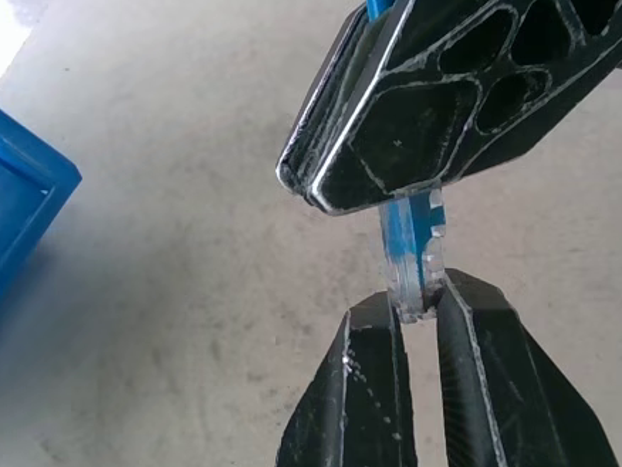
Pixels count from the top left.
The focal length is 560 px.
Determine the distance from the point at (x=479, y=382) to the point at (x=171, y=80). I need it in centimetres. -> 25.9 centimetres.
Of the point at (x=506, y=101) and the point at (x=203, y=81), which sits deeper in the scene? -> The point at (x=203, y=81).
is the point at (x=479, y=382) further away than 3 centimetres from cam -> Yes.
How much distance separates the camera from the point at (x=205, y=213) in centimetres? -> 23.9 centimetres.
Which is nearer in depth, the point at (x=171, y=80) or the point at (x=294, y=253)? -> The point at (x=294, y=253).
